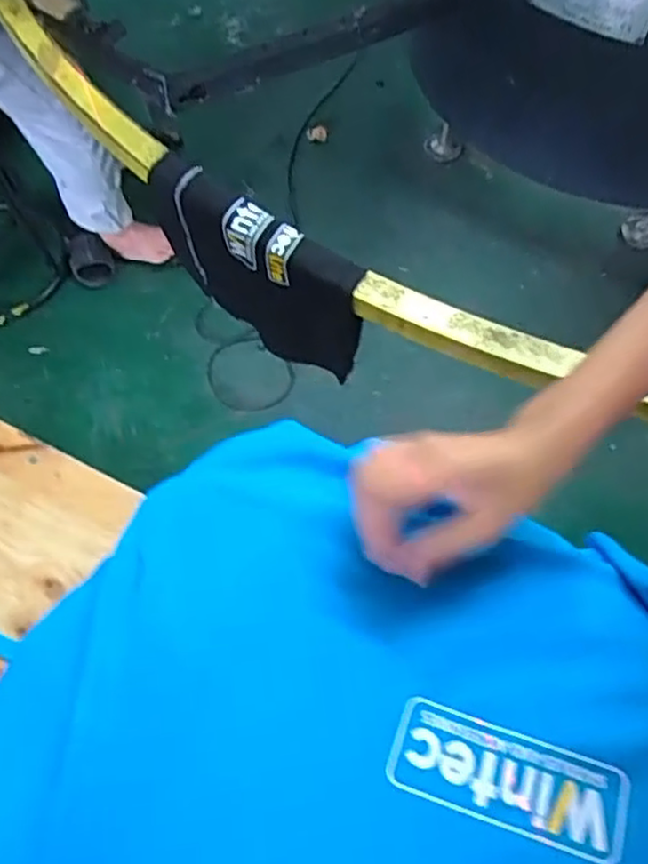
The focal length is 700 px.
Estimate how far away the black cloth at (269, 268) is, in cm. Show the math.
Edge pixels: (149, 185), (362, 320)
Physical size ~ 32.6 cm
Size in pixels = sqrt((362 - 149)**2 + (320 - 185)**2) = 252 px
Distance from the camera = focal length * physical size / size in pixels = 700 * 32.6 / 252 = 90.6 cm
